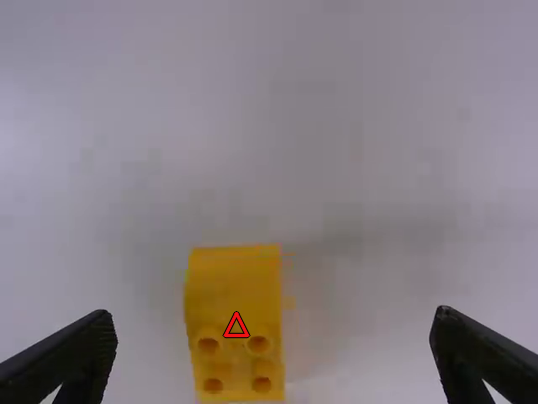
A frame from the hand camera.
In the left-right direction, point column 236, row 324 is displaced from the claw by 1.1 cm left.
